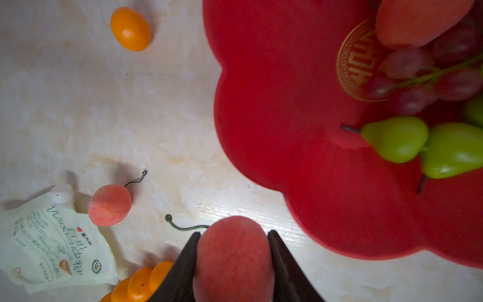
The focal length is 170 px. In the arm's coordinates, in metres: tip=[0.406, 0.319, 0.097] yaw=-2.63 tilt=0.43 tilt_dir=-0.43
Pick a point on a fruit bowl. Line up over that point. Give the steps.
Fruit bowl: at (289, 93)
Going straight down, the gripper lands at: (233, 240)
Gap right in the picture ≈ 0.031 m
Gap up in the picture ≈ 0.084 m
Picture right, in the arm's axes = (cos(yaw), sin(yaw)) = (cos(-2.63), sin(-2.63)) = (-0.872, -0.490)
Picture up, in the arm's axes = (-sin(yaw), cos(yaw)) = (0.490, -0.872)
Move = gap right × picture right + gap up × picture up = 0.031 × (-0.872, -0.490) + 0.084 × (0.490, -0.872) = (0.014, -0.088) m
Target = tip + move = (0.406, 0.319) + (0.014, -0.088) = (0.420, 0.231) m
Length of the move = √(0.014² + (-0.088)²) = 0.089 m
Lined up already (within 0.02 m)? 0.089 ≥ 0.02, so no
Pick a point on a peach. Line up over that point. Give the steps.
Peach: at (234, 274)
Going straight down, the gripper lands at: (233, 240)
Gap right in the picture ≈ 0.008 m
Gap up in the picture ≈ 0.006 m, ignoring height (the point only appears below the landing spot because of the viewpoint)
Picture right, in the arm's axes = (cos(yaw), sin(yaw)) = (cos(-2.63), sin(-2.63)) = (-0.872, -0.490)
Picture up, in the arm's axes = (-sin(yaw), cos(yaw)) = (0.490, -0.872)
Move = gap right × picture right + gap up × picture up = 0.008 × (-0.872, -0.490) + 0.006 × (0.490, -0.872) = (-0.004, -0.009) m
Target = tip + move = (0.406, 0.319) + (-0.004, -0.009) = (0.402, 0.310) m
Length of the move = √((-0.004)² + (-0.009)²) = 0.010 m
Lined up already (within 0.02 m)? 0.010 < 0.02, so yes
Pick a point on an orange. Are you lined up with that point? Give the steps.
Orange: at (129, 26)
Going straight down, the gripper lands at: (233, 240)
Gap right in the picture ≈ -0.107 m
Gap up in the picture ≈ 0.139 m
Picture right, in the arm's axes = (cos(yaw), sin(yaw)) = (cos(-2.63), sin(-2.63)) = (-0.872, -0.490)
Picture up, in the arm's axes = (-sin(yaw), cos(yaw)) = (0.490, -0.872)
Move = gap right × picture right + gap up × picture up = -0.107 × (-0.872, -0.490) + 0.139 × (0.490, -0.872) = (0.161, -0.069) m
Target = tip + move = (0.406, 0.319) + (0.161, -0.069) = (0.567, 0.250) m
Length of the move = √(0.161² + (-0.069)²) = 0.175 m
Lined up (within 0.02 m)? 0.175 ≥ 0.02, so no
